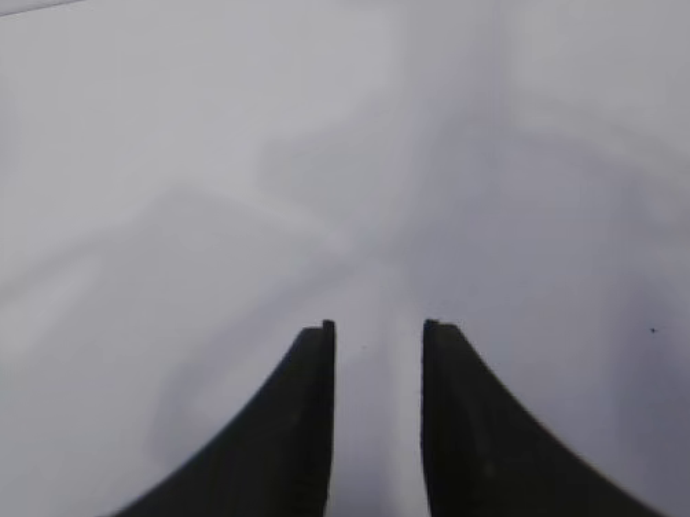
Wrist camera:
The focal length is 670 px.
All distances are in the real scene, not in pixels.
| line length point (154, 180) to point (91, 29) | 12.0 cm. |
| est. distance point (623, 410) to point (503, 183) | 10.2 cm. |
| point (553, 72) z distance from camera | 29.5 cm. |
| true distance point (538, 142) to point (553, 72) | 3.6 cm. |
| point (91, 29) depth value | 39.6 cm. |
